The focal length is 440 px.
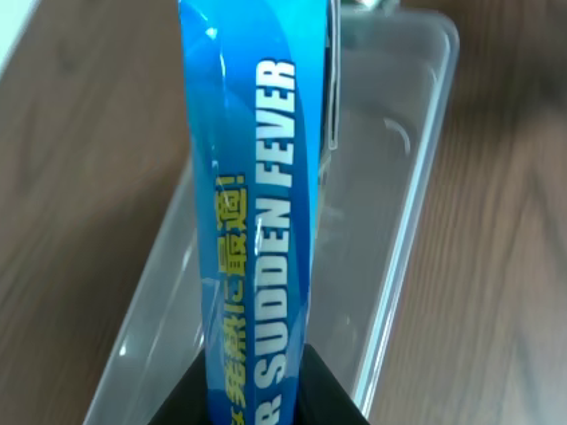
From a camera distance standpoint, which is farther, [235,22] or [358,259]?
[358,259]

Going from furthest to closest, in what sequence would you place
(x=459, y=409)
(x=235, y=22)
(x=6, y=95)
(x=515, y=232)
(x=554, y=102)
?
1. (x=6, y=95)
2. (x=554, y=102)
3. (x=515, y=232)
4. (x=459, y=409)
5. (x=235, y=22)

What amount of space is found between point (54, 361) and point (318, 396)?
1.114 ft

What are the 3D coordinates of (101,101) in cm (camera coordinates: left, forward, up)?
(18.3, 42.2, 11.1)

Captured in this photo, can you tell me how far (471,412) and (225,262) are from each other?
27.1 cm

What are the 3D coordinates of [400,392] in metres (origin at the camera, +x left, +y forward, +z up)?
(-0.074, 0.284, -0.115)

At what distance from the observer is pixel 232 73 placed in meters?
0.061

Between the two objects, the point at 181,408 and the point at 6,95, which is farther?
the point at 6,95

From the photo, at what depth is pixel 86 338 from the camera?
33.6 centimetres

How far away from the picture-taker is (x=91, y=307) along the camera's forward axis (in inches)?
13.56

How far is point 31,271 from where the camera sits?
0.367 m

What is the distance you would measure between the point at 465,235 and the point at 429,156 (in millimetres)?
65

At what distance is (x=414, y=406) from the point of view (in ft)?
0.920

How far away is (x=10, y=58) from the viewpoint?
1.546 ft

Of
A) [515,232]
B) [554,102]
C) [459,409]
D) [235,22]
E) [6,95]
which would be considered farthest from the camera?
[6,95]

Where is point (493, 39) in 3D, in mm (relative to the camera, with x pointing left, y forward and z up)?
(-169, 363, 139)

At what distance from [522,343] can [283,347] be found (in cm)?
27.0

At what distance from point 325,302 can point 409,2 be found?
274 mm

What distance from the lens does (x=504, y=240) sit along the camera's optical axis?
0.306m

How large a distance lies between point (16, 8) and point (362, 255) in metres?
0.477

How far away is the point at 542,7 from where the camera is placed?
364 mm

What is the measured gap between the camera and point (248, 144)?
61 millimetres
